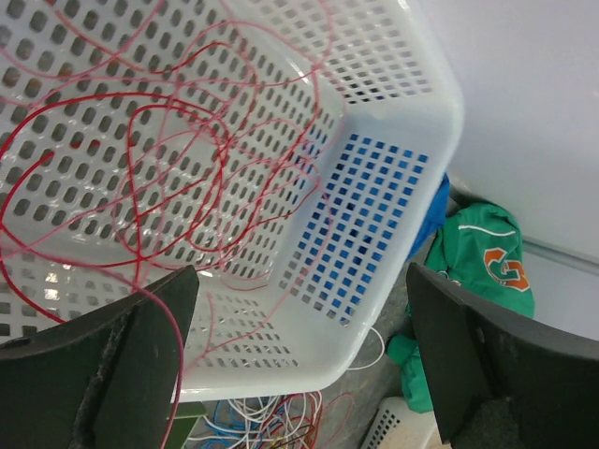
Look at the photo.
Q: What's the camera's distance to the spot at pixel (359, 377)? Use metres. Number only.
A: 0.575
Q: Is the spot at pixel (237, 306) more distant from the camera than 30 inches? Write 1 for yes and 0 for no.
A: 0
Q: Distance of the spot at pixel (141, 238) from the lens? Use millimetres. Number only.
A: 258
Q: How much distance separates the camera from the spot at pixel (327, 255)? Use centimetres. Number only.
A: 33.7
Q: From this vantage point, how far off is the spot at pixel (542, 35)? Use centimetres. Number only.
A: 20.9
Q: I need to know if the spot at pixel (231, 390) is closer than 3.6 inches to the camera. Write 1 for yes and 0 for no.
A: 0
